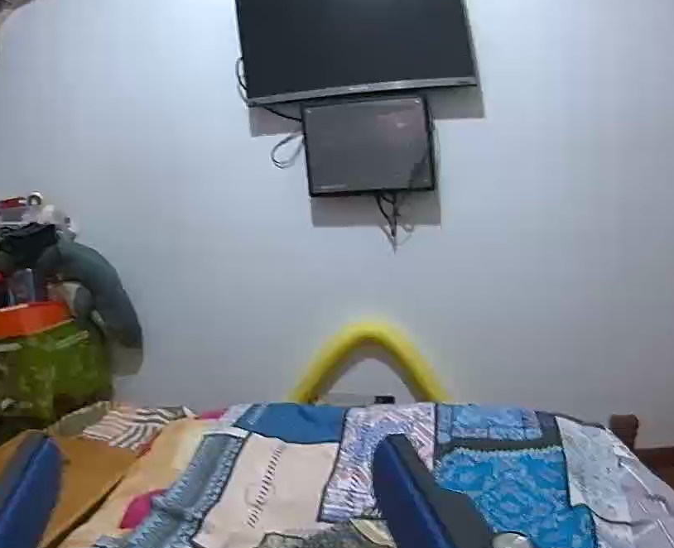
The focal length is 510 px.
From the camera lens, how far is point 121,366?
1878mm

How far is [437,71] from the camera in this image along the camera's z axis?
145.3cm

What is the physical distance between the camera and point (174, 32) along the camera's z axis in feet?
5.380

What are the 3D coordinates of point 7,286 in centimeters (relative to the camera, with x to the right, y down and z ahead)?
(-118.0, 2.7, 157.2)

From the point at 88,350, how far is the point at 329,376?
0.886m

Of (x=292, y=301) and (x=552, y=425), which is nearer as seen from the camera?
(x=552, y=425)

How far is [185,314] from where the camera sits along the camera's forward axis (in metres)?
1.789

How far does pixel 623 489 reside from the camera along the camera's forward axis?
663 millimetres

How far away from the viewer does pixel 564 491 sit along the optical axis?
0.650 metres

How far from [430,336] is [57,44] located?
1827mm

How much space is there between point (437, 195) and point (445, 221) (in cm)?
8.2

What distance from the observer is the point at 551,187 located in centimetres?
151.1

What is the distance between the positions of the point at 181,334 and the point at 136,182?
587 millimetres

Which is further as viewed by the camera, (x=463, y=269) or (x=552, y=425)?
(x=463, y=269)

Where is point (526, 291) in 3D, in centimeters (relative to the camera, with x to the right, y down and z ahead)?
(61.5, 4.6, 157.2)

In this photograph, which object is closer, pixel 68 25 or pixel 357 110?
pixel 357 110

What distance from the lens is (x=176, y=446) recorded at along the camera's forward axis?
0.862m

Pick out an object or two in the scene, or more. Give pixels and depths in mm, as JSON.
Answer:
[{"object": "wooden board", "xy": [88, 477], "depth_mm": 818}]
